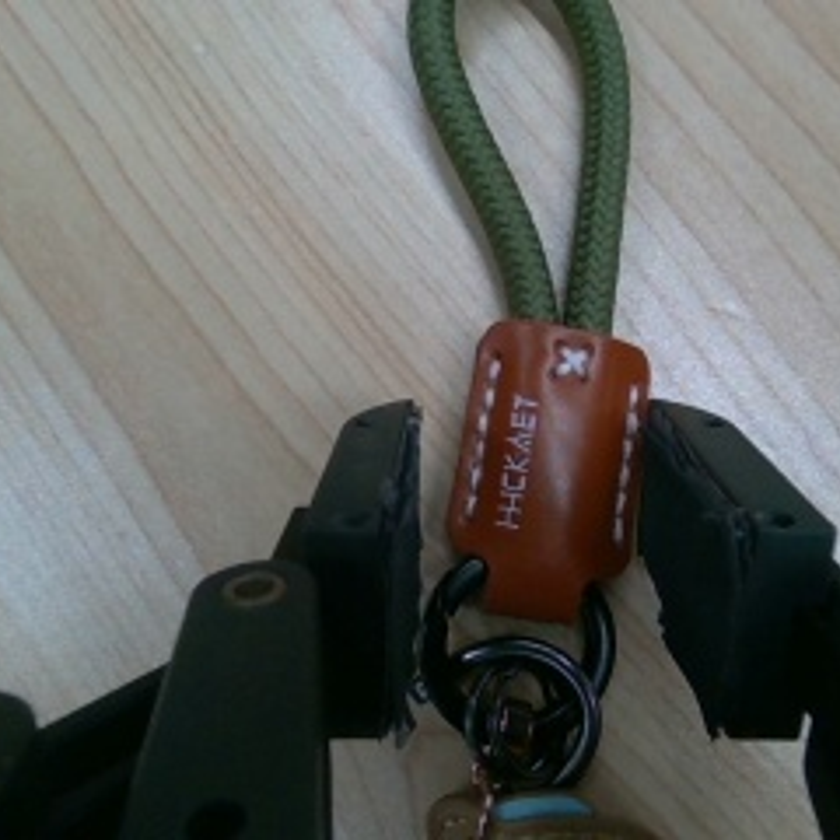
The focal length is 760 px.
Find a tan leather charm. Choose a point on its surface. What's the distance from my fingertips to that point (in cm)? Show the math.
Where the fingertips would meet: at (527, 463), depth ≈ 11.2 cm
Tan leather charm: at (544, 498), depth ≈ 10.1 cm
Forward = object depth - fingertip depth = 10.1 - 11.2 = -1.1 cm
Right of the fingertips ≈ 0.1 cm
Down from the fingertips ≈ 0.4 cm
Distance = √(forward² + right² + down²) = √((-1.1)² + 0.1² + 0.4²) = 1.2 cm
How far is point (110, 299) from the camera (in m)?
0.120
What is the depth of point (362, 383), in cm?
11.7
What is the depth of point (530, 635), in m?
0.111
